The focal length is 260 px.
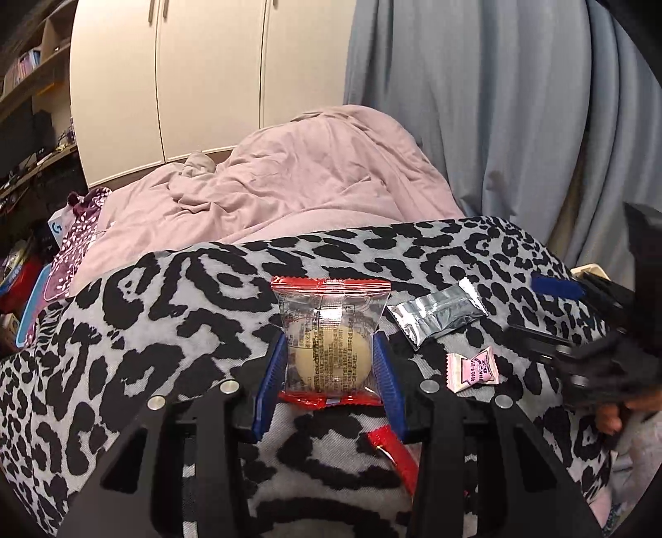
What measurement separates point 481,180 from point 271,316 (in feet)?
2.310

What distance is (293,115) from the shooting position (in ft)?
3.210

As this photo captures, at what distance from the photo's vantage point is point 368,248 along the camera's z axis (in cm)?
24.8

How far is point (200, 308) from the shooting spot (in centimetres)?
17.4

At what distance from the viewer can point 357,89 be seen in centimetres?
93.8

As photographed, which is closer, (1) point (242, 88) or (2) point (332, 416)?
(2) point (332, 416)

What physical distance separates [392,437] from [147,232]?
1.940ft

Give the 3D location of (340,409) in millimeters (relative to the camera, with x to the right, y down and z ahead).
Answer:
(6, 81, 136)

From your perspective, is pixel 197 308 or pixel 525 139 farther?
pixel 525 139

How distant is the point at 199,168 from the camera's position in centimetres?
80.1

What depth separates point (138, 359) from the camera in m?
0.135

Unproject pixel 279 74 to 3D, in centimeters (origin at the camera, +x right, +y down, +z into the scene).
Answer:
(-21.1, -83.5, 81.8)

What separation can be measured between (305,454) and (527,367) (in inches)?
7.52

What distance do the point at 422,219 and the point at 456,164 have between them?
261 millimetres

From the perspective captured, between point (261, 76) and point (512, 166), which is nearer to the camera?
point (512, 166)

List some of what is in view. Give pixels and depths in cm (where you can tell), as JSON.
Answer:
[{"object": "clear-wrapped round cake", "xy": [329, 352]}, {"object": "leopard-print blanket", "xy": [145, 331], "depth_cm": 15.1}]

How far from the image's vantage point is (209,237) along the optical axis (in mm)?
469

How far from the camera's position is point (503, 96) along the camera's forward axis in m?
0.397
